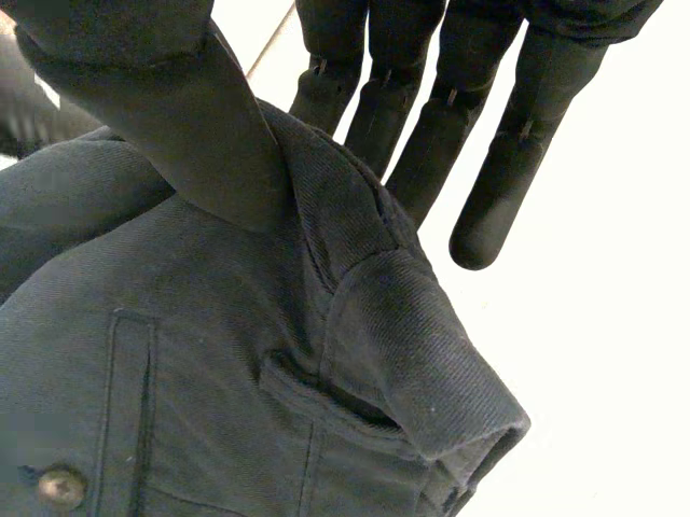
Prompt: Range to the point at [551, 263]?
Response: about 60.6 centimetres

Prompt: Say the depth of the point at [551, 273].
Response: about 60.6 centimetres

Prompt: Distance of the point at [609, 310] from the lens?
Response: about 56.5 centimetres

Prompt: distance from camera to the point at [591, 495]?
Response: about 57.9 centimetres

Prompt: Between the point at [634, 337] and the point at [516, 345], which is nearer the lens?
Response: the point at [634, 337]

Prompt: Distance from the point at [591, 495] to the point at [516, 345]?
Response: about 22.0 centimetres

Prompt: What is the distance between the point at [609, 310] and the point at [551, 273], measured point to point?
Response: about 8.7 centimetres

